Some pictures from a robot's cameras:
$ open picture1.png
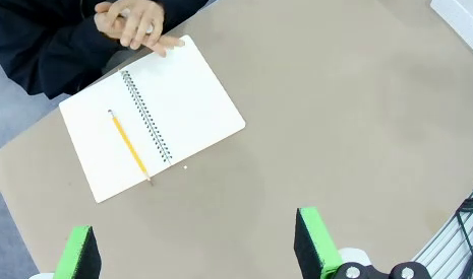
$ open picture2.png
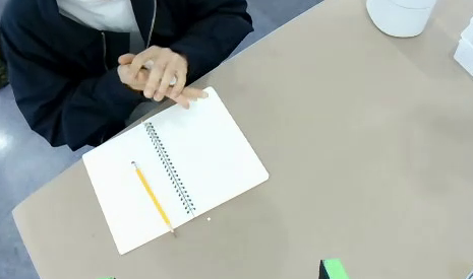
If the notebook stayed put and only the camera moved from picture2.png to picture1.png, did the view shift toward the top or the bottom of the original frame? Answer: the bottom
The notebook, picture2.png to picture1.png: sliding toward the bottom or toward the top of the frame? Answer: toward the top
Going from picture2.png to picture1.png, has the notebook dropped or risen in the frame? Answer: risen
